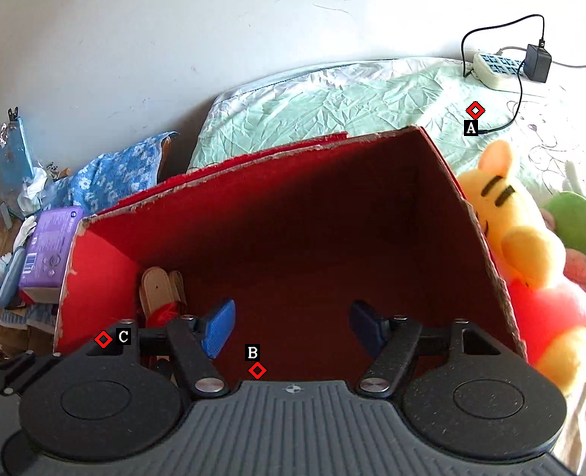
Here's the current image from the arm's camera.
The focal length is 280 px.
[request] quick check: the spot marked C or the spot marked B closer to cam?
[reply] the spot marked C
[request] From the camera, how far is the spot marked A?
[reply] around 40.2 centimetres
